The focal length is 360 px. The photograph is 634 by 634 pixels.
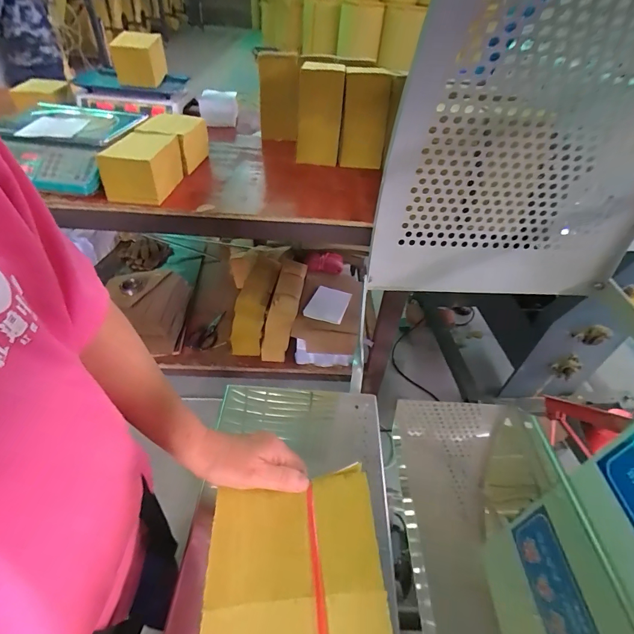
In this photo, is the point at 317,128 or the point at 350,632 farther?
the point at 317,128

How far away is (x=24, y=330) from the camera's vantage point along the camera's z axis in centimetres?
20.0

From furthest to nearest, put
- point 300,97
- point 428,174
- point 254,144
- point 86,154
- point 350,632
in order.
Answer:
1. point 254,144
2. point 300,97
3. point 86,154
4. point 428,174
5. point 350,632

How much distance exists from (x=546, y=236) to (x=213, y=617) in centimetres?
74.9

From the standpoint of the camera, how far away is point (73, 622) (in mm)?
217

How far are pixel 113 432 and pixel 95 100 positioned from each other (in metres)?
1.139

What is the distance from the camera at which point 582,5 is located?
381mm

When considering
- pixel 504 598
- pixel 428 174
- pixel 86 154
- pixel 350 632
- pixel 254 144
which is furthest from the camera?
pixel 254 144

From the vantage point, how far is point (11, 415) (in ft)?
0.616

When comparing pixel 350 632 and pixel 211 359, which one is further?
pixel 211 359

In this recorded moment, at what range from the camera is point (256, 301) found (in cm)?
102.6

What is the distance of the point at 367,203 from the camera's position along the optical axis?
0.896 metres

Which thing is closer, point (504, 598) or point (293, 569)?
point (293, 569)

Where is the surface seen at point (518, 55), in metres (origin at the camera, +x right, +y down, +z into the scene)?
(0.255, -0.331, 0.449)

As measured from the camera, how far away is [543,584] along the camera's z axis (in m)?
0.552

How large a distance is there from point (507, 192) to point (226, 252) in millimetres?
1100

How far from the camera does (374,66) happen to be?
0.998 m

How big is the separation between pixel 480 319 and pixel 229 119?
1.448 meters

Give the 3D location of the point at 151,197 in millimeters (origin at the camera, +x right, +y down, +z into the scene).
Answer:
(-351, -253, 753)

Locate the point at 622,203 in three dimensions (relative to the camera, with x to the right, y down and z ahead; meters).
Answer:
(0.529, -0.198, 0.616)

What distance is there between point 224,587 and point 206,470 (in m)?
0.101

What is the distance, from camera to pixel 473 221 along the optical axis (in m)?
0.640

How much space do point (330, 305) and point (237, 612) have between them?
81.3cm
